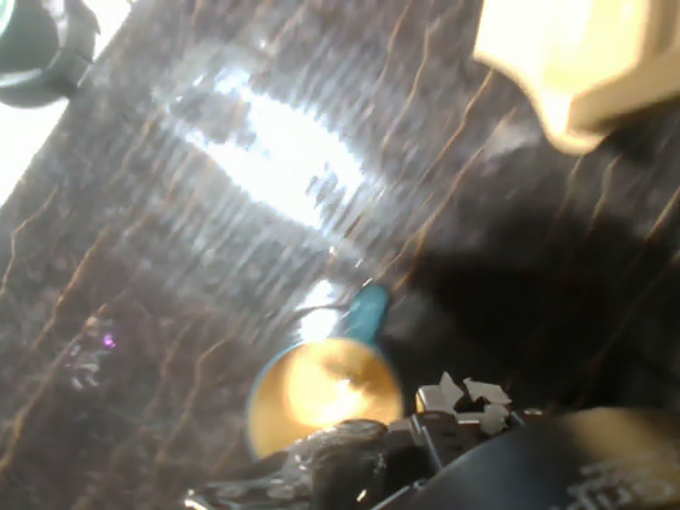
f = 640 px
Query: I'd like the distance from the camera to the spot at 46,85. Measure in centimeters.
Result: Roughly 41.6 centimeters.
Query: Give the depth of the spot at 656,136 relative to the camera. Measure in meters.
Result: Roughly 0.421 meters.
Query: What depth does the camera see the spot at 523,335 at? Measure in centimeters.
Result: Roughly 43.2 centimeters.
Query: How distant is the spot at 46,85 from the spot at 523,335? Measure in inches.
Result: Roughly 13.9 inches.
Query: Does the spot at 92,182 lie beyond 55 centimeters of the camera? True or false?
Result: False.
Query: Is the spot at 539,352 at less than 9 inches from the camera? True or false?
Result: False.
